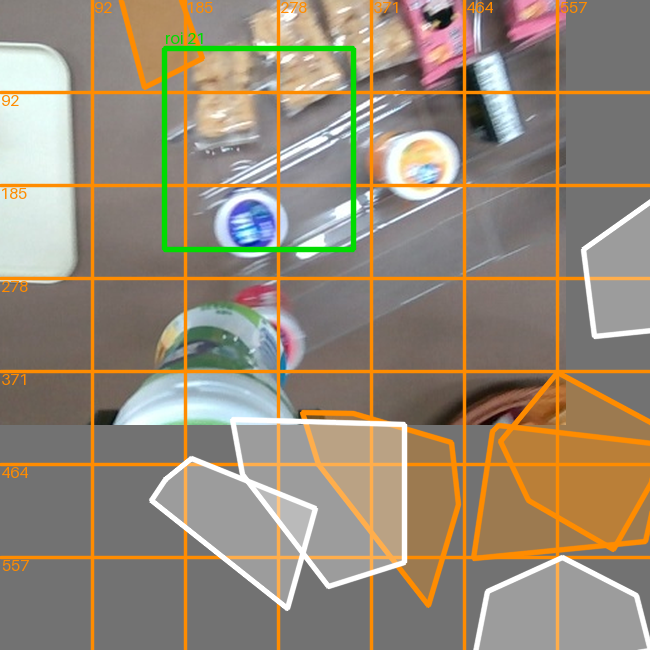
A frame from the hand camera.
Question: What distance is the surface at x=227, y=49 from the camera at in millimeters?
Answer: Looks like 550 millimeters.

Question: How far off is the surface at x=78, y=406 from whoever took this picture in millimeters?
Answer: It's about 620 millimeters away.

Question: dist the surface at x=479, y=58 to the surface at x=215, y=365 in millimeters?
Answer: It comes to 404 millimeters.

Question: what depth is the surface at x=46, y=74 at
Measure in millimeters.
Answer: That's 557 millimeters.

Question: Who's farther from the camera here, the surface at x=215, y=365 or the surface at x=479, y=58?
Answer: It's the surface at x=479, y=58.

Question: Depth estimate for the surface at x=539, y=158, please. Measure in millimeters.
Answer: Around 615 millimeters.

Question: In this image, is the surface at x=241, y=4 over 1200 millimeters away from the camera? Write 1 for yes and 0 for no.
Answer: 0

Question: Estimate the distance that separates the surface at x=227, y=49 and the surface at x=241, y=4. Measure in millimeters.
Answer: Straight line: 54 millimeters.

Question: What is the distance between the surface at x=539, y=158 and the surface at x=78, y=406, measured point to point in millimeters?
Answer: I get 628 millimeters.

